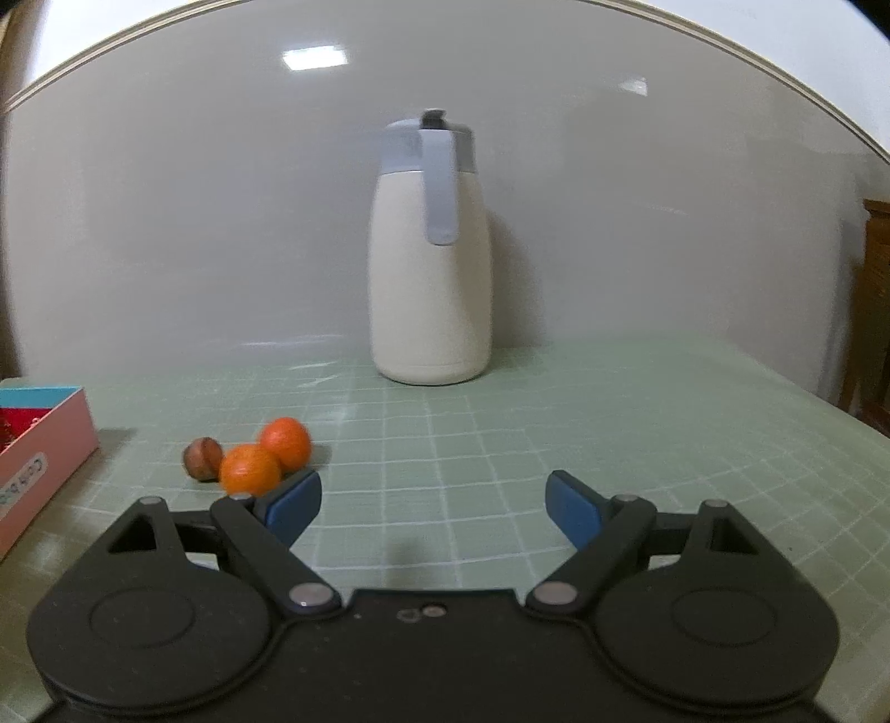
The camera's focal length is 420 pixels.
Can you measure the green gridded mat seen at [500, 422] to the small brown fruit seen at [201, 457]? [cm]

23.3

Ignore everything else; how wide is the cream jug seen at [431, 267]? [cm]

12.3

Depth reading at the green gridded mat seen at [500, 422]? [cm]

34.0

